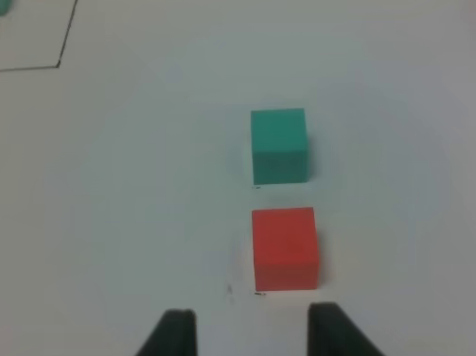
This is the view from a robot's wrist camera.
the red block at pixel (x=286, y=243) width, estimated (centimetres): 3.9
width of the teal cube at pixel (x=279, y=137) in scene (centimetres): 3.8
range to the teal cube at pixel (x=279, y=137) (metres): 0.402
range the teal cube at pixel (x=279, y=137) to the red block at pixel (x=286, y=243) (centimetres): 8.5
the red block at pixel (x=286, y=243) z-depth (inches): 13.9
